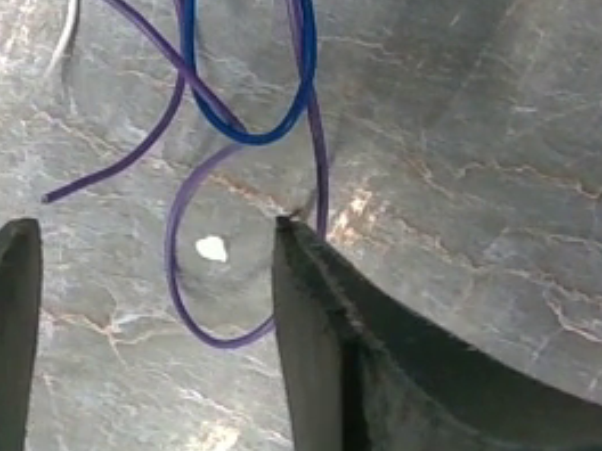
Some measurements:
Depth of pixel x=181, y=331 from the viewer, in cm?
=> Roughly 21.2 cm.
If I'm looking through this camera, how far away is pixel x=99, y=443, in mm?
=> Roughly 230 mm.
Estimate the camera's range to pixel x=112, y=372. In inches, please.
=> Roughly 8.7 in.
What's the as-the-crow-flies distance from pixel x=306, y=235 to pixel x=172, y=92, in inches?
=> Roughly 2.5 in.
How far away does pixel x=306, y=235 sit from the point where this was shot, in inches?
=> Roughly 5.4 in.
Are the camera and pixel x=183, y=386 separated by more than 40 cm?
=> Nope.
